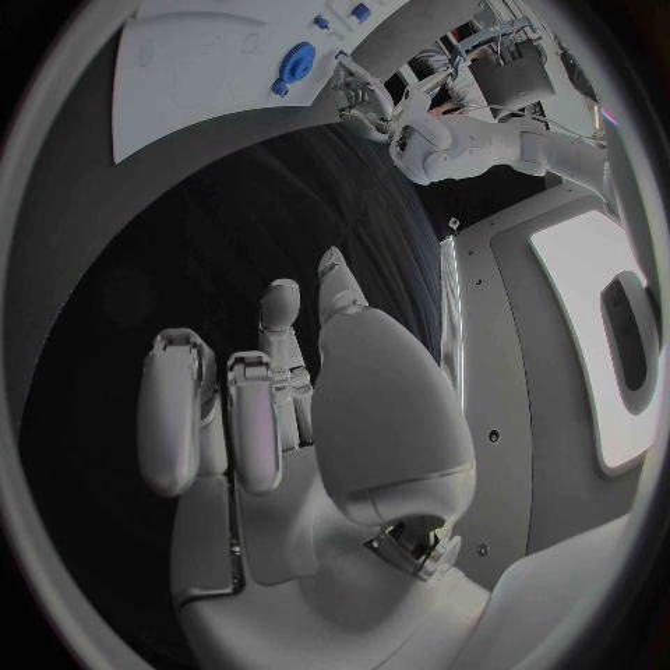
the spot at pixel [447, 225] distance to camera: 8.1 ft
the spot at pixel [466, 285] distance to camera: 5.9 ft
the spot at pixel [233, 258] distance to camera: 1.5 ft
the spot at pixel [465, 201] distance to camera: 6.8 ft
